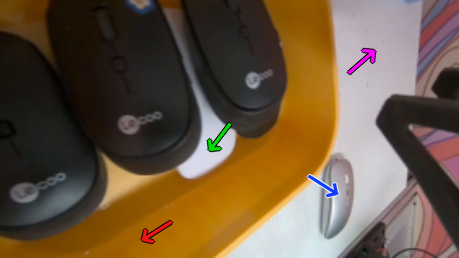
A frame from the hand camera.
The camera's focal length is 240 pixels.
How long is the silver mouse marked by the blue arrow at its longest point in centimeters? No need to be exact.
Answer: 11 cm
